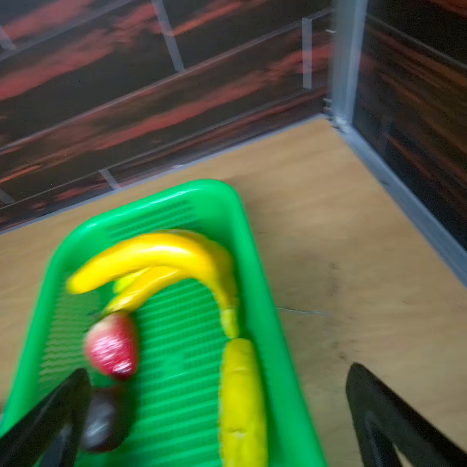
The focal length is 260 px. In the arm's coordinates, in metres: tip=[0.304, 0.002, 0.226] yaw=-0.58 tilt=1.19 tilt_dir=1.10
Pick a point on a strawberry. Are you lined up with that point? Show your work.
Strawberry: at (111, 341)
Where the gripper would land, going straight down: (271, 431)
Gap right in the image: about -0.172 m
Gap up in the image: about 0.084 m
Image right, in the arm's axes = (cos(yaw), sin(yaw)) = (cos(-0.58), sin(-0.58)) = (0.836, -0.548)
Image up, in the arm's axes = (-sin(yaw), cos(yaw)) = (0.548, 0.836)
Move = gap right * image right + gap up * image up = -0.172 * (0.836, -0.548) + 0.084 * (0.548, 0.836) = (-0.098, 0.164) m
New position = tip + move = (0.304, 0.002) + (-0.098, 0.164) = (0.206, 0.166) m
Length of the move = sqrt((-0.098)^2 + 0.164^2) = 0.191 m
Lined up (within 0.02 m)? 0.191 >= 0.02, so no
